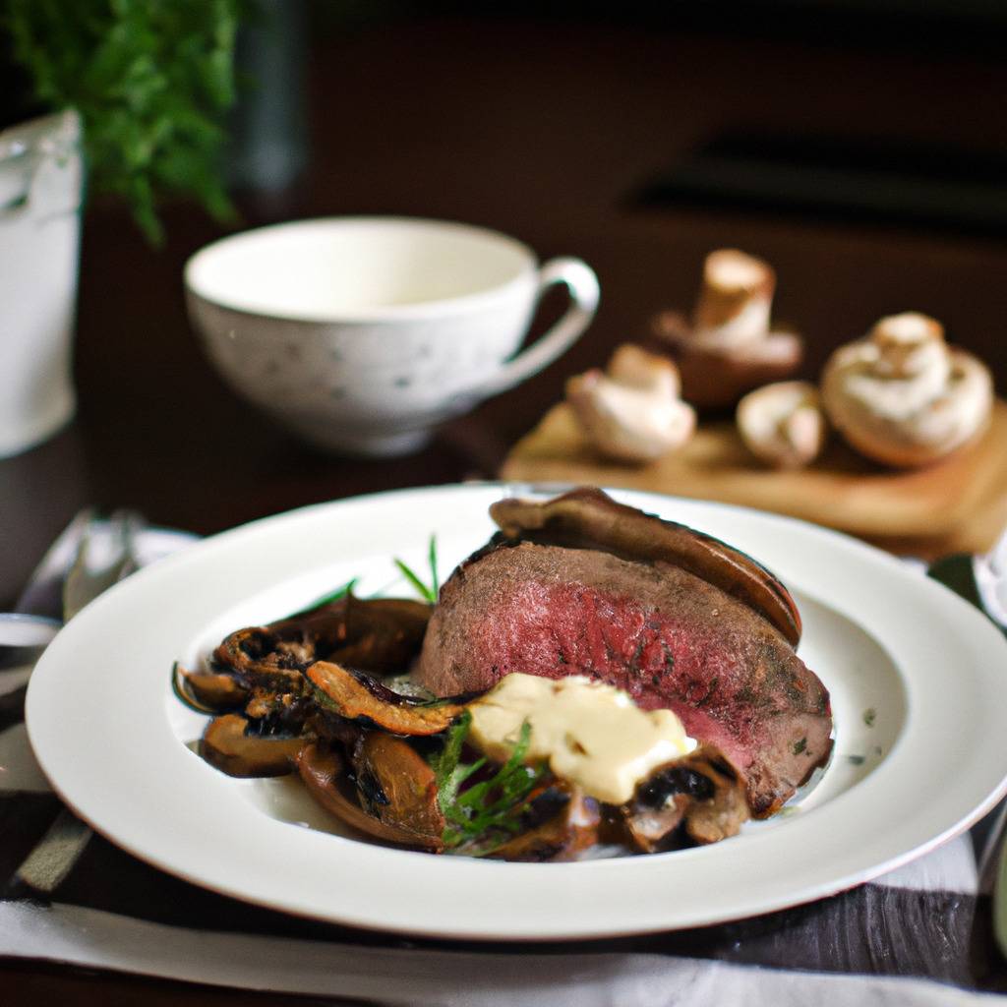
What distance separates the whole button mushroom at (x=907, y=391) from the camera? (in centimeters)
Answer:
67.2 cm
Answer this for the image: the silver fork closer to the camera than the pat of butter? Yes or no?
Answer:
no
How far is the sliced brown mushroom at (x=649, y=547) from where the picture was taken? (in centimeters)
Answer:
50.4 cm
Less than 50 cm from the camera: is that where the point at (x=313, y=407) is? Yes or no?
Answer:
no
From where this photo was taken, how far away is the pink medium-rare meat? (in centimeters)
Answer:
49.7 cm
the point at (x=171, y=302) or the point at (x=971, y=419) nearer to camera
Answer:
the point at (x=971, y=419)
